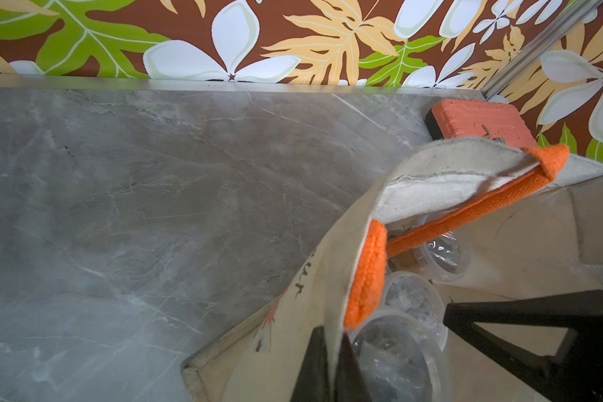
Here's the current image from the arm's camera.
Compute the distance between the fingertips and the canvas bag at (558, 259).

roughly 229 mm

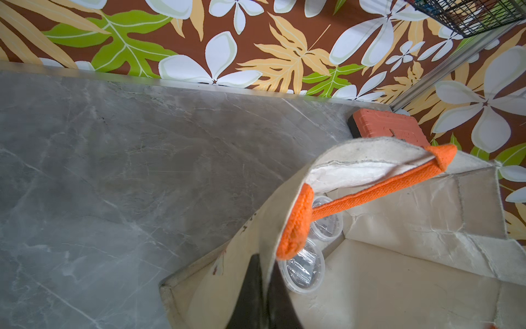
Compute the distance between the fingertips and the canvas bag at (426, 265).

roughly 283 mm

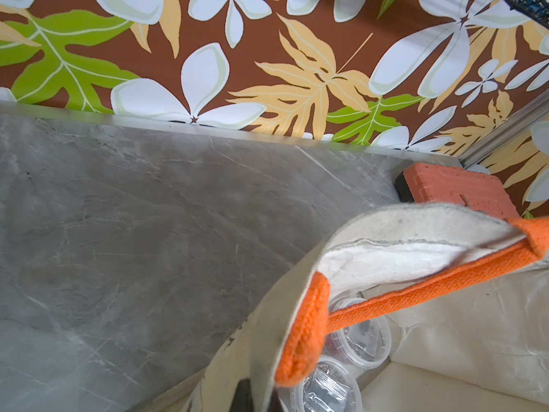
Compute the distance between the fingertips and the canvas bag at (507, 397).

roughly 284 mm

